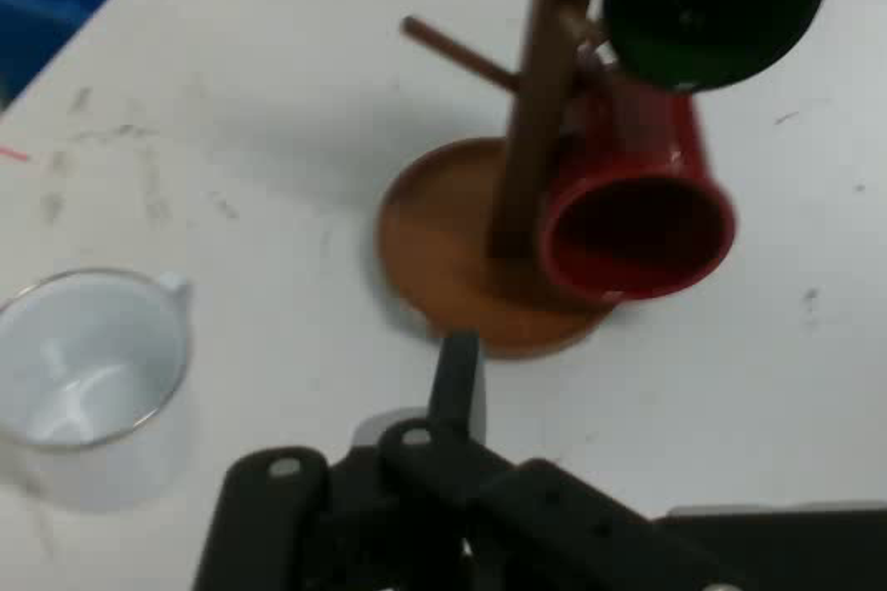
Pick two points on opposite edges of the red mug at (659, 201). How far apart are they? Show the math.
True size ≈ 9.0 cm
Edges: (555, 172), (734, 223)
Size in pixels = √((734 - 555)² + (223 - 172)²) = 186 px
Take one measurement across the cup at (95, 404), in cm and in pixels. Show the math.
True size ≈ 10.9 cm
Edges: (95, 270), (95, 510)
Size in pixels = 510 - 270 = 240 px
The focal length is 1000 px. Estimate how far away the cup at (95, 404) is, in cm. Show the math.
Distance = focal length × true size / size in pixels = 1000 × 10.9 / 240 = 45.4 cm
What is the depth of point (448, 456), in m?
0.13
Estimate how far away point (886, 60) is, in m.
0.74
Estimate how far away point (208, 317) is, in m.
0.53
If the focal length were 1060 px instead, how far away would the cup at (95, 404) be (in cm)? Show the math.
Distance = focal length × true size / size in pixels = 1060 × 10.9 / 240 = 48.1 cm
